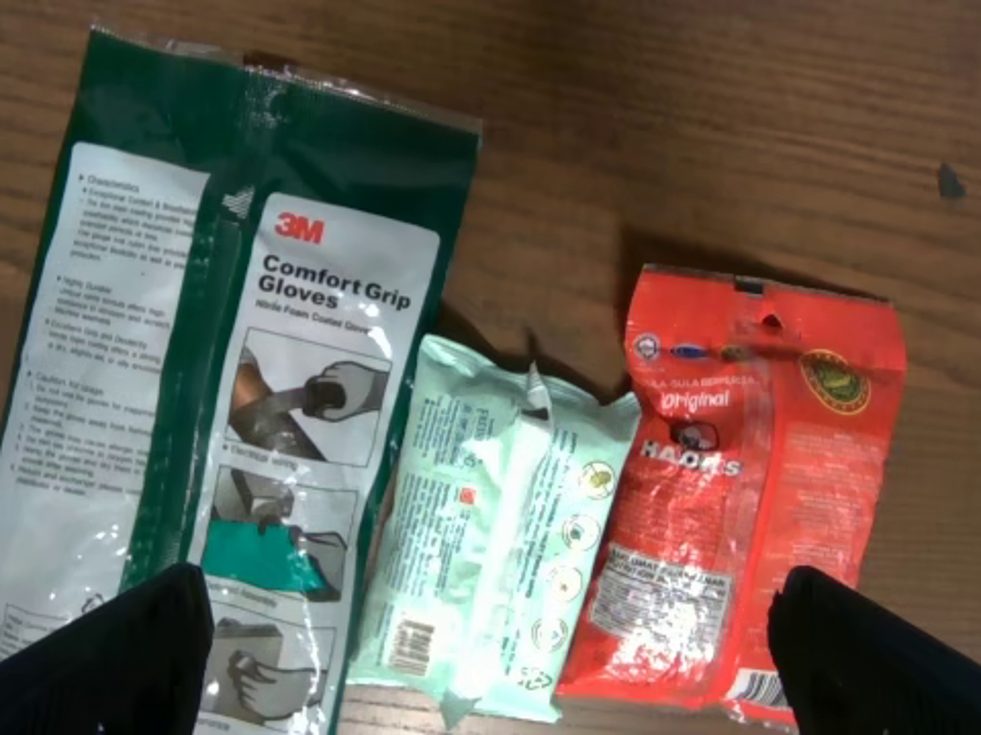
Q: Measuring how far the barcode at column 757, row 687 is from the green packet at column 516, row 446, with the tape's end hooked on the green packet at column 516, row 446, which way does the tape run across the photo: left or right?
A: Right
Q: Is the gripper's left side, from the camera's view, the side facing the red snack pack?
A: No
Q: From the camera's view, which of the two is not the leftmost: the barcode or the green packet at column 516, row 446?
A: The barcode
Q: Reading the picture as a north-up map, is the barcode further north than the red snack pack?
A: No
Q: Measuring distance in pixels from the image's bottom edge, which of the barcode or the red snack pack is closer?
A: The barcode
